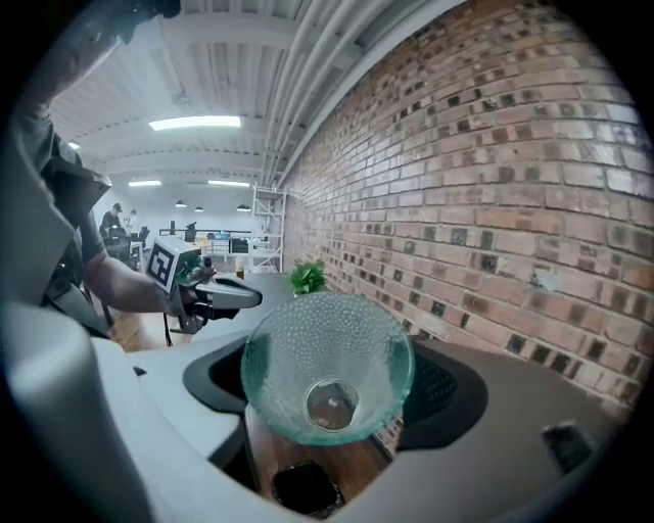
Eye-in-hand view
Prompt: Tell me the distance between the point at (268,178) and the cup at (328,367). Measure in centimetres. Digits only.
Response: 459.2

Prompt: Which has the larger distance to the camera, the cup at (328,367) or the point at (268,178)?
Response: point at (268,178)

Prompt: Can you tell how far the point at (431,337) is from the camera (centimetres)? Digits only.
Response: 43.1

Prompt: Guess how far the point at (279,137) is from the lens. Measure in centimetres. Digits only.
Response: 184.7

